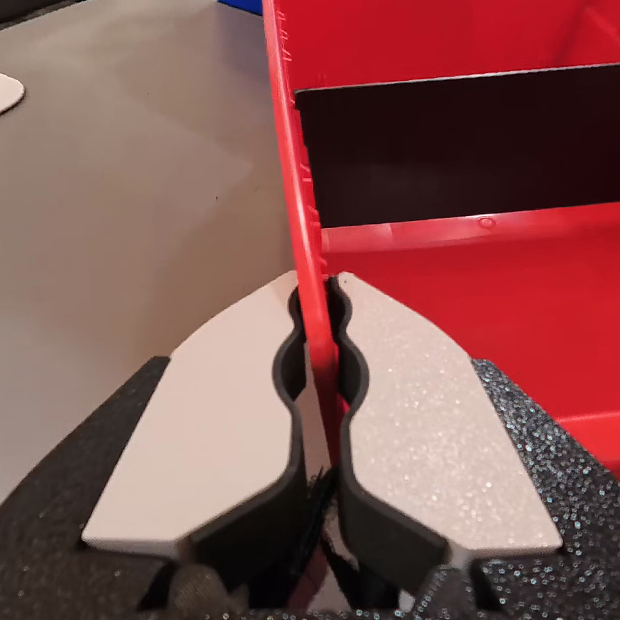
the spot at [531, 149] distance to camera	8.9 in
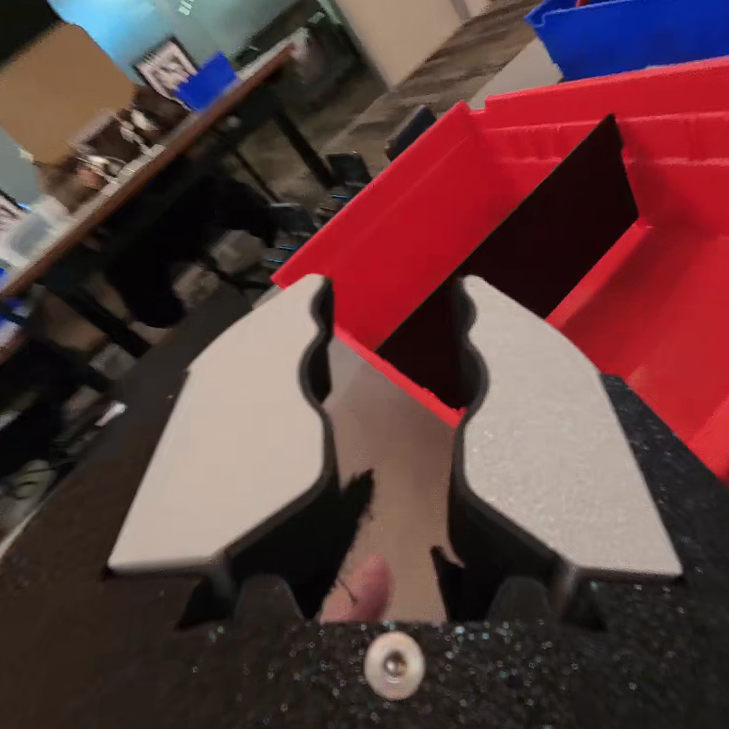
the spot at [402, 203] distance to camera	15.2 in
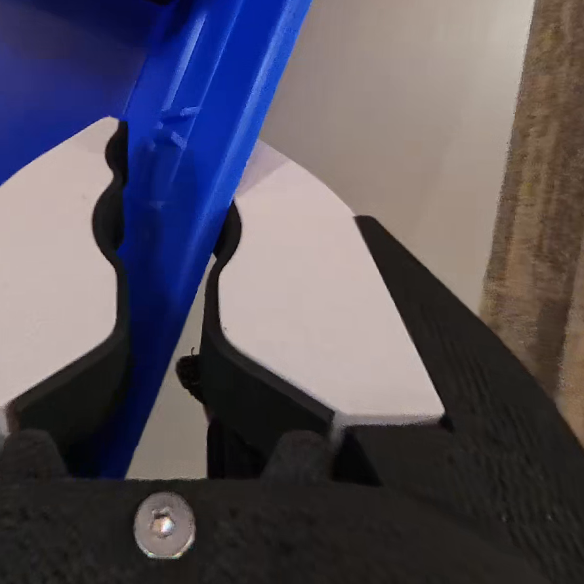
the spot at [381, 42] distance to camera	8.4 in
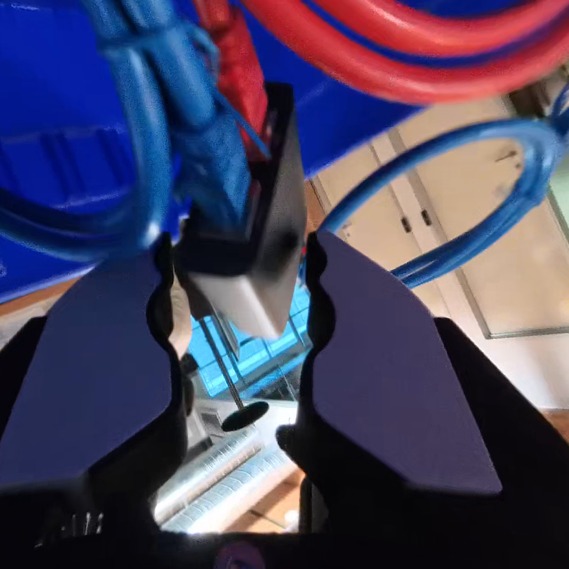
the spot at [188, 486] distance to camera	195.3 in
